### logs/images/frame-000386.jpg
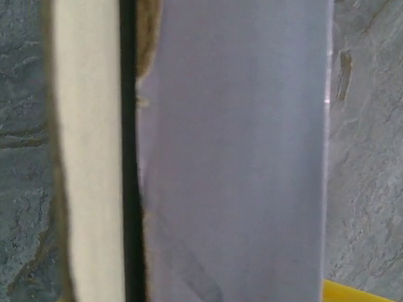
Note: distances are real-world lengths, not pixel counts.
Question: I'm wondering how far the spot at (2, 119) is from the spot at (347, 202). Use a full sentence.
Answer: distance from the spot at (347, 202) to the spot at (2, 119) is roughly 18.3 cm

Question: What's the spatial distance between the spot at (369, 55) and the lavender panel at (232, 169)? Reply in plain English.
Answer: Straight-line distance, the spot at (369, 55) to the lavender panel at (232, 169): 15.1 cm.

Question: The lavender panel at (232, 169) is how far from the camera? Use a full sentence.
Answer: Along the camera's viewing axis, the lavender panel at (232, 169) is 5.7 cm out.

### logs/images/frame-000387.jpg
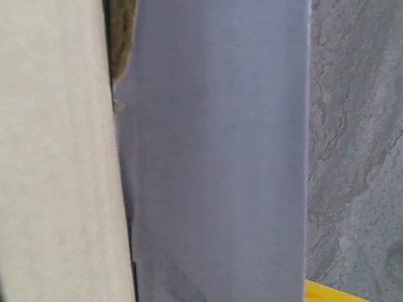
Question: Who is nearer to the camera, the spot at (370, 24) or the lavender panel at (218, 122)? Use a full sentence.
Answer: Looking at the spot at (370, 24) and the lavender panel at (218, 122), the camera sits closer to the lavender panel at (218, 122).

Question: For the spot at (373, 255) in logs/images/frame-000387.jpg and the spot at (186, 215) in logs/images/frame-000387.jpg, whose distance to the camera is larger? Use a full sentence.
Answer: Of the pair the spot at (373, 255) in logs/images/frame-000387.jpg and the spot at (186, 215) in logs/images/frame-000387.jpg, the one farther out is the spot at (373, 255) in logs/images/frame-000387.jpg.

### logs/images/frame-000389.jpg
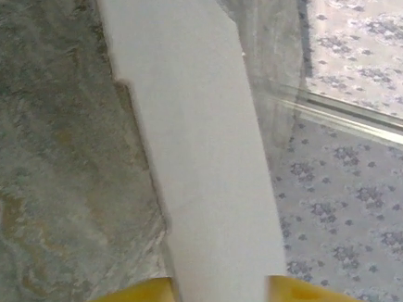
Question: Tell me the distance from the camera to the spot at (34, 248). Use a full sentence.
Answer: From the viewpoint of this photo, the spot at (34, 248) is 18.8 cm away.

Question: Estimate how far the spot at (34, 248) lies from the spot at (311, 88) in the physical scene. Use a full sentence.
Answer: The distance of the spot at (311, 88) from the spot at (34, 248) is about 59.9 cm.

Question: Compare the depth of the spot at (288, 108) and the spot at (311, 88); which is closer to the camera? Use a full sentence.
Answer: In the depth comparison of the spot at (288, 108) and the spot at (311, 88), the closer one is the spot at (288, 108).

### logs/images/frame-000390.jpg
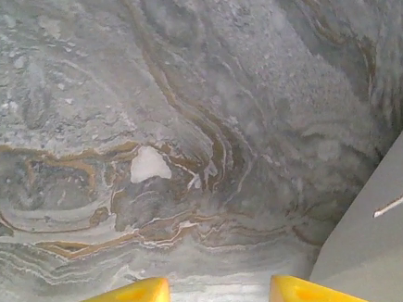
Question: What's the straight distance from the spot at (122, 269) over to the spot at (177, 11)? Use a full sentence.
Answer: The 3D distance between the spot at (122, 269) and the spot at (177, 11) comes to 13.4 cm.

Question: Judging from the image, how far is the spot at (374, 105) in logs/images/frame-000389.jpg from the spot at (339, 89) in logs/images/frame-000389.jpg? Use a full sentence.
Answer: The direct distance between the spot at (374, 105) in logs/images/frame-000389.jpg and the spot at (339, 89) in logs/images/frame-000389.jpg works out to 7.0 cm.

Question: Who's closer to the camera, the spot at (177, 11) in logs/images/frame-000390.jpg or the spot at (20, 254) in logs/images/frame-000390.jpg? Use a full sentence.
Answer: Depth-wise, of the spot at (177, 11) in logs/images/frame-000390.jpg and the spot at (20, 254) in logs/images/frame-000390.jpg, the nearer is the spot at (20, 254) in logs/images/frame-000390.jpg.

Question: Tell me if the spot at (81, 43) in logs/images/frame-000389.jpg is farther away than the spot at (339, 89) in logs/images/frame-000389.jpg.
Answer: no

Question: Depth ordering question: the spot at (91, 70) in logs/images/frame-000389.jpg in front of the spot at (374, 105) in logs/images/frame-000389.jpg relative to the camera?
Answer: yes

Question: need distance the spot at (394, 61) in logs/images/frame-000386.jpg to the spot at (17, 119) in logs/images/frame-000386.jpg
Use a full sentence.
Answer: The Euclidean distance from the spot at (394, 61) in logs/images/frame-000386.jpg to the spot at (17, 119) in logs/images/frame-000386.jpg measures 19.2 cm.

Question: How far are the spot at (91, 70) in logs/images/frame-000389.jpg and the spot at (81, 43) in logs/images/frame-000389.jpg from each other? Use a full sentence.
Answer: The distance separating the spot at (91, 70) in logs/images/frame-000389.jpg and the spot at (81, 43) in logs/images/frame-000389.jpg is roughly 1.5 cm.

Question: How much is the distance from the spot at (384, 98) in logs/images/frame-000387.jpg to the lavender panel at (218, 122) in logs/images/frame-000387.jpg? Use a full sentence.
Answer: The lavender panel at (218, 122) in logs/images/frame-000387.jpg lies at a distance from the spot at (384, 98) in logs/images/frame-000387.jpg of about 16.2 cm.

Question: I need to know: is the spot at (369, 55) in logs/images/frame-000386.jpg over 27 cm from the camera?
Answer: no

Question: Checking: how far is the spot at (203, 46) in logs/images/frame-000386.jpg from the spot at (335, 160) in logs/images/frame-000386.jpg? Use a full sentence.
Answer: The straight-line distance between the spot at (203, 46) in logs/images/frame-000386.jpg and the spot at (335, 160) in logs/images/frame-000386.jpg is 14.5 cm.

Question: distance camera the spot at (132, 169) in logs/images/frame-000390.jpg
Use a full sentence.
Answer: Seen from the camera, the spot at (132, 169) in logs/images/frame-000390.jpg lies at a depth of 17.7 cm.

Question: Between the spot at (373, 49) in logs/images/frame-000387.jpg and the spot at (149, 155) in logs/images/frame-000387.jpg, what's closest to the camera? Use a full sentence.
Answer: Between the spot at (373, 49) in logs/images/frame-000387.jpg and the spot at (149, 155) in logs/images/frame-000387.jpg, the one more in the foreground is the spot at (149, 155) in logs/images/frame-000387.jpg.

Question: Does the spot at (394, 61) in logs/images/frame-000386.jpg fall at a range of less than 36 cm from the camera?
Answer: yes

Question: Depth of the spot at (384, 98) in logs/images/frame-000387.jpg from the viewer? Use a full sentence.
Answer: By my estimate, the spot at (384, 98) in logs/images/frame-000387.jpg is 18.4 cm from the camera.

